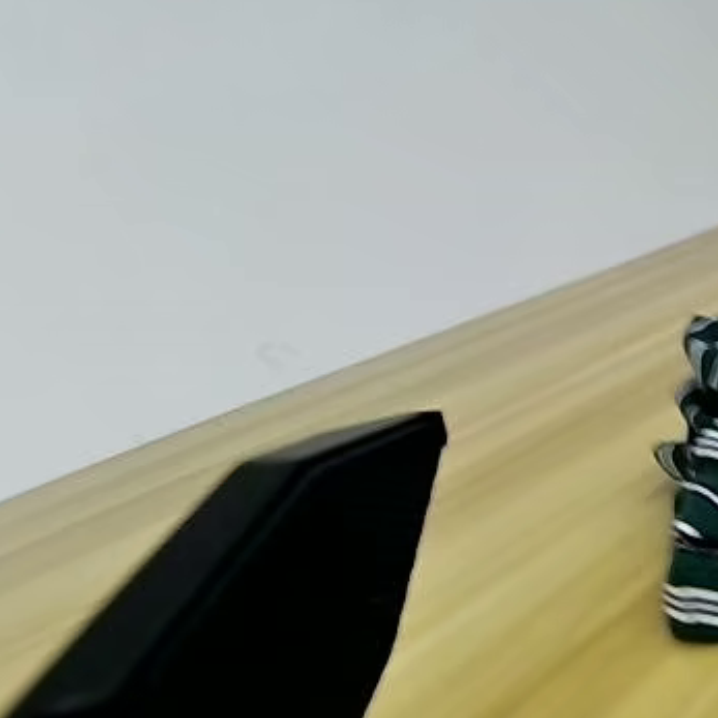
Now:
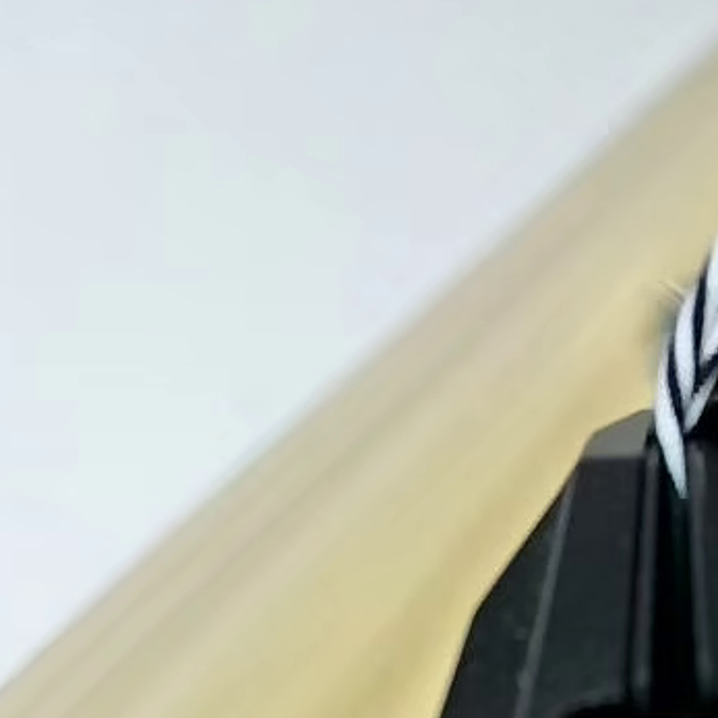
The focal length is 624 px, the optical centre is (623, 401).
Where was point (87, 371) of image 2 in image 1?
[179, 293]
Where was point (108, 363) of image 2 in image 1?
[198, 293]
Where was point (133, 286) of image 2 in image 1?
[245, 240]
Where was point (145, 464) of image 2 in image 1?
[190, 386]
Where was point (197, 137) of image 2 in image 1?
[344, 147]
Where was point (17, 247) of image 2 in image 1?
[171, 178]
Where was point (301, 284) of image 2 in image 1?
[377, 284]
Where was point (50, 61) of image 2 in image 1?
[258, 53]
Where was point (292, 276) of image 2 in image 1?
[373, 276]
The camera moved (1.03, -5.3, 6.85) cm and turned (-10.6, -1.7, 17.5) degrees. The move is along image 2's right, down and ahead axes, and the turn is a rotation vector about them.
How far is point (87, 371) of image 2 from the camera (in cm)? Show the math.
Match in image 1: (179, 293)
Lens distortion: small
Corrected for the turn = (179, 293) rotated by (10.6, 1.7, -17.5) degrees = (164, 315)
Shift in x = 164 - 87 = 77 px
Pixels from centre = 164 - 623 = -459 px
Depth = (focal length × move right - pixels from centre × move ahead) / shift = (624 × 1.03 - (-459) × 6.85) / 77 = (642.72 - (-3144.15)) / 77 = 3786.87 / 77 = 49.2 cm
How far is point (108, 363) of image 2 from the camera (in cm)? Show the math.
Match in image 1: (198, 293)
Lens distortion: small
Corrected for the turn = (198, 293) rotated by (10.6, 1.7, -17.5) degrees = (182, 309)
Shift in x = 182 - 108 = 74 px
Pixels from centre = 182 - 623 = -441 px
Depth = (focal length × move right - pixels from centre × move ahead) / shift = (624 × 1.03 - (-441) × 6.85) / 74 = (642.72 - (-3020.85)) / 74 = 3663.57 / 74 = 49.5 cm
